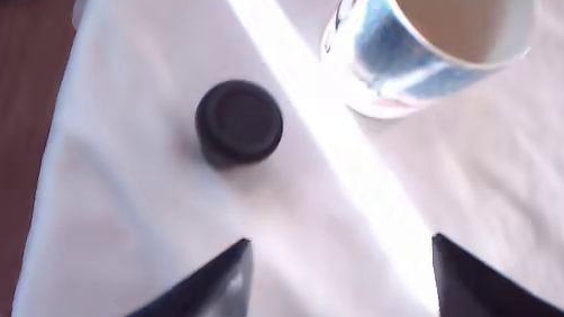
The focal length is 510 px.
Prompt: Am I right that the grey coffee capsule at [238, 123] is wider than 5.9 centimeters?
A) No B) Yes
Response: A

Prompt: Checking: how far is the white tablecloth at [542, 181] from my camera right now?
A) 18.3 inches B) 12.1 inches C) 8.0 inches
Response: B

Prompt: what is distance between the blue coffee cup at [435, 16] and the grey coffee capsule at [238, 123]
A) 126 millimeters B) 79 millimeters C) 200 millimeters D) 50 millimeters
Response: A

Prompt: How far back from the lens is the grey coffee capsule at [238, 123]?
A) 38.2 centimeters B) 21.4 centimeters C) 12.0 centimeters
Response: B

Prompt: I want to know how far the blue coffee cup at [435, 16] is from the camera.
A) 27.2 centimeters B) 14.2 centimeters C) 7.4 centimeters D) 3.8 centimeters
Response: A

